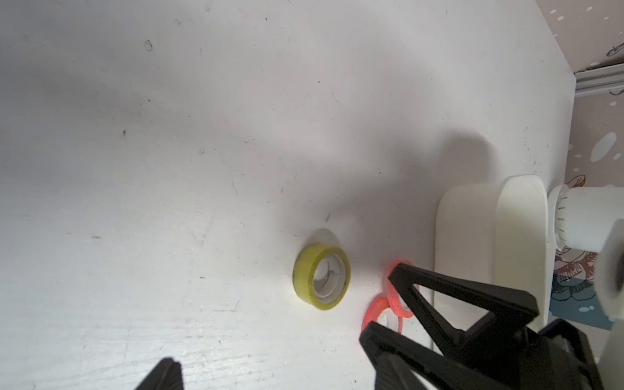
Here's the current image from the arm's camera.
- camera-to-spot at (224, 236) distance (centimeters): 19
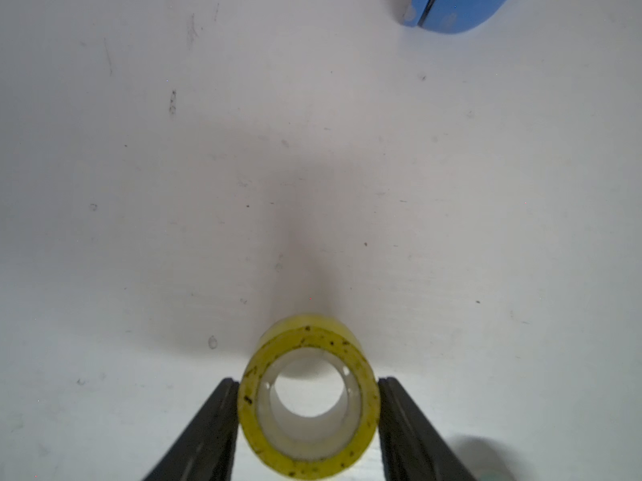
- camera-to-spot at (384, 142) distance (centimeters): 13
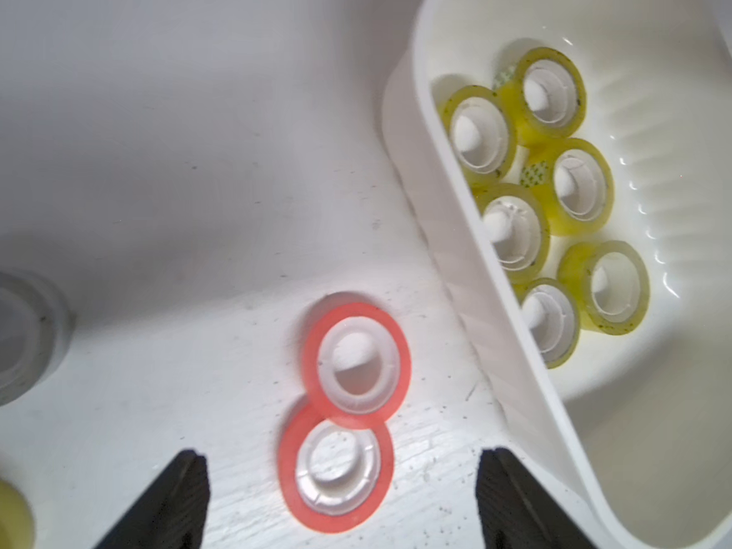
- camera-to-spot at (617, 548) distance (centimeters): 26
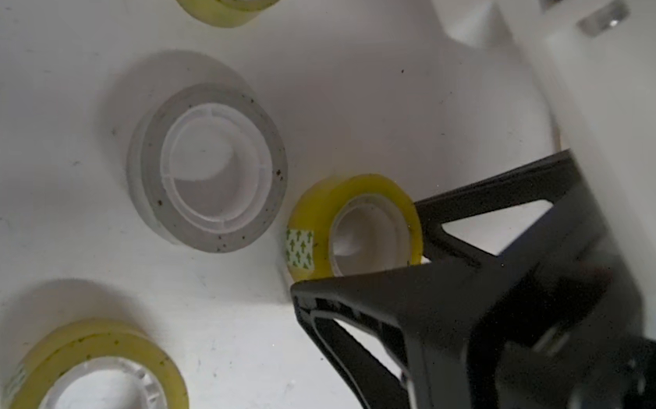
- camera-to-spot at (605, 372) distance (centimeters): 9
